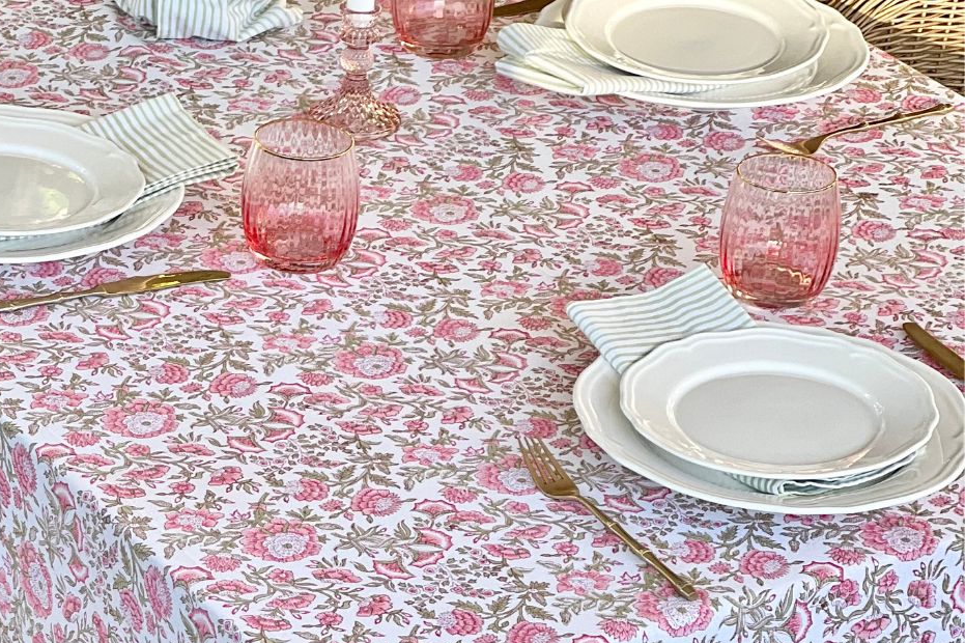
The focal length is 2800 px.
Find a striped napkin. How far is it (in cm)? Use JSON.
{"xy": [677, 322], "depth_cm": 195.1}
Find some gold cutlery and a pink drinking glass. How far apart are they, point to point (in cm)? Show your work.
Gold cutlery: at (86, 294), depth ≈ 197.9 cm
Pink drinking glass: at (300, 194), depth ≈ 199.0 cm
Offset in the image plane ≈ 16.8 cm
Depth offset = 199.0 - 197.9 = 1.1 cm
Distance = sqrt(offset in the image plane^2 + depth offset^2) = sqrt(16.8^2 + 1.1^2) = 16.8 cm
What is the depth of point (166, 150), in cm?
213.7
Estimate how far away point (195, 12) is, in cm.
236.1
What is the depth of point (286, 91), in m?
2.301
